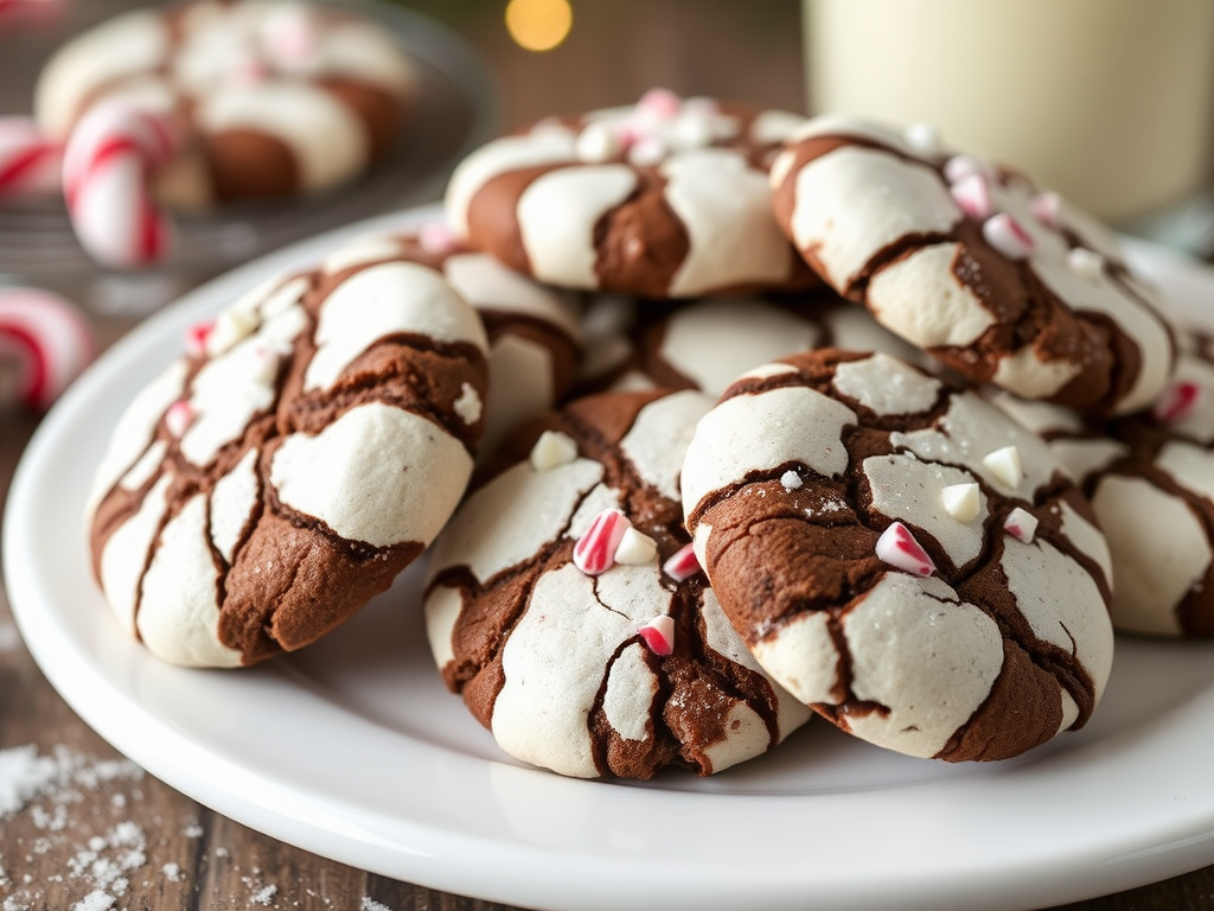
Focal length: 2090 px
- est. distance the stack of cookie at pixel (687, 448) to the chocolate crinkle cookie at pixel (901, 554) (cm): 4.3
- the stack of cookie at pixel (687, 448)/the candy cane at pixel (117, 184) farther from lens: candy cane
- depth reading for the chocolate crinkle cookie at pixel (901, 554) (cm): 26.7
- the candy cane at pixel (117, 184) / point (649, 752) distance (cm): 20.9
- which nearer point (23, 259) or point (38, 630): point (38, 630)
- range to point (649, 752) (cm): 27.6
- 3D dist point (717, 438) to point (38, 630) (cm): 10.5
